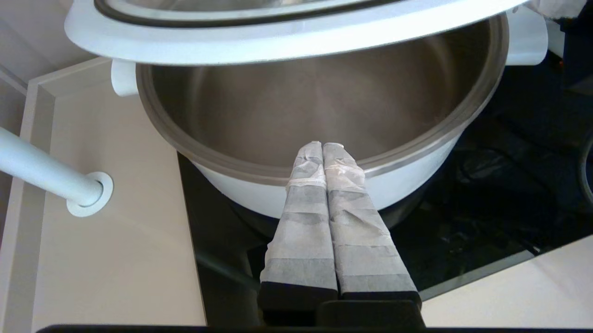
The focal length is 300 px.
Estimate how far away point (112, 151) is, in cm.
37.8
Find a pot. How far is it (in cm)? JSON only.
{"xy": [229, 100], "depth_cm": 36.0}
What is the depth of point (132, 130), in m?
0.389
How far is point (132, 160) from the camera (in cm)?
36.6
